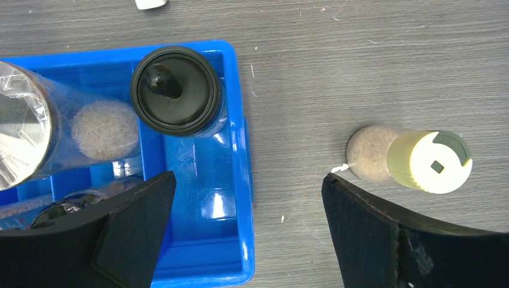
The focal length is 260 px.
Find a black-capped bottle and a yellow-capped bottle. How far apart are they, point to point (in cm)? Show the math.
Black-capped bottle: pixel (176, 90), depth: about 15.8 cm
Yellow-capped bottle: pixel (429, 162), depth: about 18.8 cm
Offset across the image: about 18.2 cm
Depth offset = 18.8 - 15.8 = 3.0 cm
Straight-line distance = sqrt(offset across the image^2 + depth offset^2) = sqrt(18.2^2 + 3.0^2) = 18.4 cm
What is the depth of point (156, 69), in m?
0.137
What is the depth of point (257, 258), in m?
0.298
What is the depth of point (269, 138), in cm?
29.3
